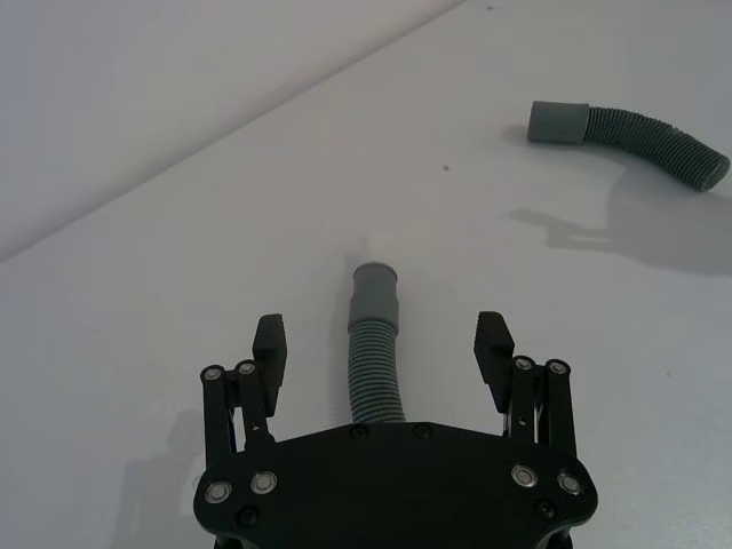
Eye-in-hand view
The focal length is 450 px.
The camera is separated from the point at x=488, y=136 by 35 centimeters.
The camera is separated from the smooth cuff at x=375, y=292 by 24 centimeters.
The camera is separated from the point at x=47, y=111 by 29 centimeters.
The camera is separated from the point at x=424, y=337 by 25 centimeters.
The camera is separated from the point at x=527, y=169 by 33 centimeters.
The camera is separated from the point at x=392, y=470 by 10 centimeters.
